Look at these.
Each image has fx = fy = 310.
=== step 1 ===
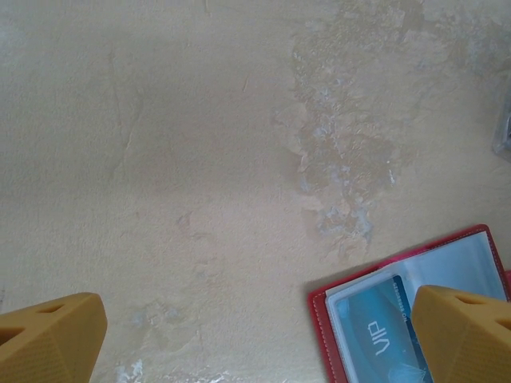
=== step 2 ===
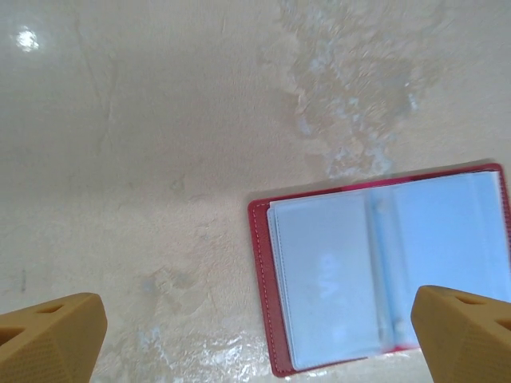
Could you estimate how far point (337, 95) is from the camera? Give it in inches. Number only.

7.5

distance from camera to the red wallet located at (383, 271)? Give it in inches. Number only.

7.4

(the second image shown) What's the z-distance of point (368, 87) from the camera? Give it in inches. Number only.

7.6

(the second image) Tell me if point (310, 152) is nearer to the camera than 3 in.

no

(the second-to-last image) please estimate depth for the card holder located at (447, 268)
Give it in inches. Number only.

8.9

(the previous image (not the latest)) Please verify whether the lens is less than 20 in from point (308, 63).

yes

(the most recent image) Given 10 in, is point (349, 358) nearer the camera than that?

yes

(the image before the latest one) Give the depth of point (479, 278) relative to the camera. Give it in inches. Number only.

9.1

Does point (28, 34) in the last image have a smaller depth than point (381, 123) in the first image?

yes

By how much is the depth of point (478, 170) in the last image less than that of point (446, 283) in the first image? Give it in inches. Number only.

1.3

